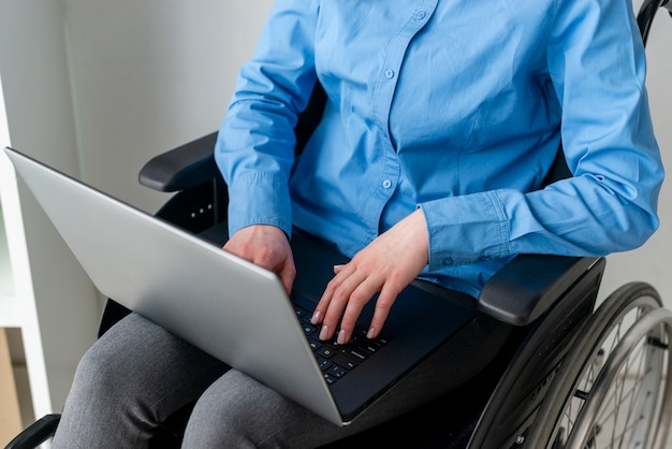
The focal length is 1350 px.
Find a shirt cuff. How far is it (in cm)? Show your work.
Location: (465, 230)
Edge pixels: (429, 237), (507, 220)
Apparent size = sqrt((507 - 429)^2 + (237 - 220)^2) = 80 px
Physical size ≈ 7.1 cm
Distance from the camera = focal length * physical size / apparent size = 1350 * 7.1 / 80 = 119.8 cm
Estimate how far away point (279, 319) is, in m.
1.026
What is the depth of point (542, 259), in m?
1.189
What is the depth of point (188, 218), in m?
1.396
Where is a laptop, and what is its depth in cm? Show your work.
Location: (240, 300)
Edge pixels: (5, 151), (408, 371)
Apparent size = sqrt((408 - 5)^2 + (371 - 151)^2) = 459 px
Physical size ≈ 38.5 cm
Distance from the camera = focal length * physical size / apparent size = 1350 * 38.5 / 459 = 113.2 cm
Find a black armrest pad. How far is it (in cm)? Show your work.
Location: (530, 286)
Edge pixels: (480, 309), (597, 259)
Apparent size = sqrt((597 - 480)^2 + (309 - 259)^2) = 127 px
Physical size ≈ 10.8 cm
Distance from the camera = focal length * physical size / apparent size = 1350 * 10.8 / 127 = 114.8 cm
